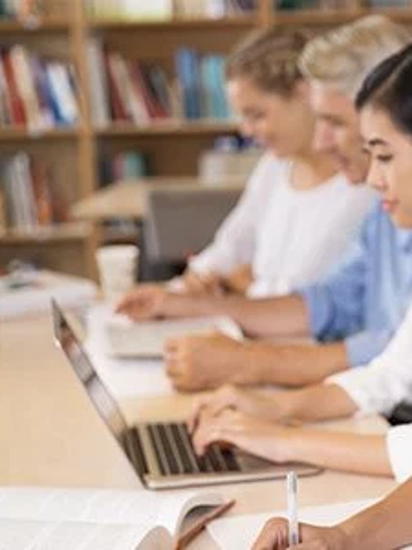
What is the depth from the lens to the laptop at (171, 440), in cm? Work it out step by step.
Opposite edges: (51, 300), (321, 471)
Real size across the line of sight: about 40.7 cm
Size in the image = sqrt((321 - 51)^2 + (471 - 300)^2) = 320 px
Focal length: about 1310 px
Distance from the camera = focal length * real size / size in the image = 1310 * 40.7 / 320 = 166.6 cm
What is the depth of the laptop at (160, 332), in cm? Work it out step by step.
Opposite edges: (106, 338), (243, 337)
Real size across the line of sight: about 25.7 cm
Size in the image = sqrt((243 - 106)^2 + (338 - 337)^2) = 137 px
Distance from the camera = focal length * real size / size in the image = 1310 * 25.7 / 137 = 245.7 cm
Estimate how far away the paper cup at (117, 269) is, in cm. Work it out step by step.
Opposite edges: (115, 244), (115, 301)
Real size across the line of sight: about 12.1 cm
Size in the image = 301 - 244 = 57 px
Distance from the camera = focal length * real size / size in the image = 1310 * 12.1 / 57 = 278.1 cm
